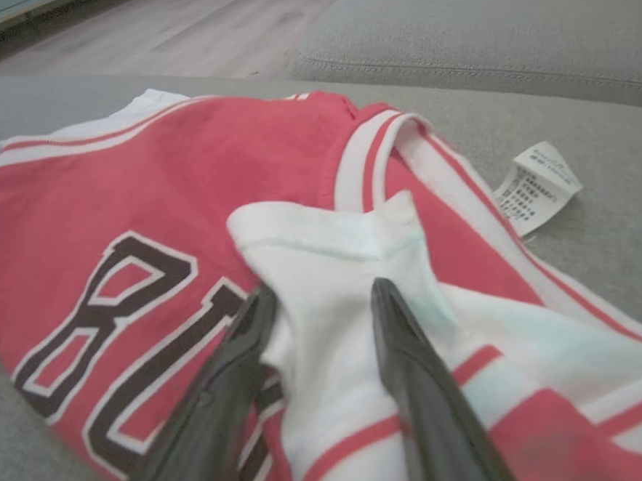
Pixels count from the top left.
farther item, the spot at pixel column 524, row 384 vs the folded-over white sleeve at column 325, row 241: folded-over white sleeve at column 325, row 241
viewer distance to the spot at pixel column 271, row 445 (cm): 8.3
estimated depth of the spot at pixel column 310, row 224 (cm): 11.3
lens-to-spot at pixel column 557, row 376 distance (cm): 8.7
